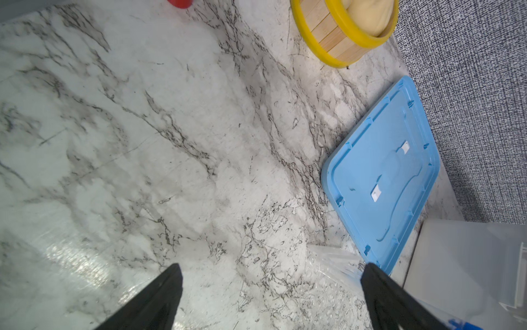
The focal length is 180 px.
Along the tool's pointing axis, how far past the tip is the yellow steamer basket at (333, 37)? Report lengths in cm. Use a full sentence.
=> The axial distance from the jaws to the yellow steamer basket at (333, 37) is 24.0 cm.
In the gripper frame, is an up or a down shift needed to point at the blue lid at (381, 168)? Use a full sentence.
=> For pointing at the blue lid at (381, 168), the required vertical shift in the gripper frame is down.
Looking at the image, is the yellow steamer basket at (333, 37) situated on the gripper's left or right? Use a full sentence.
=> Relative to the gripper, the yellow steamer basket at (333, 37) is on the right.
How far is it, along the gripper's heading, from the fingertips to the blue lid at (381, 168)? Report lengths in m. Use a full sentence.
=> Depth-wise, along the approach, the blue lid at (381, 168) lies in front of the fingers by 0.253 m.
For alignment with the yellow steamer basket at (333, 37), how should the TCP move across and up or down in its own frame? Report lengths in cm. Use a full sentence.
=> To center the yellow steamer basket at (333, 37) on the tool axis, the gripper moves 8.9 cm to the right and 12.6 cm up.
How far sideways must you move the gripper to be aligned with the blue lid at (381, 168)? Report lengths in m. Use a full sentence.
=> The left/right gap between the gripper fingers and the blue lid at (381, 168) measures 0.215 m to the right.
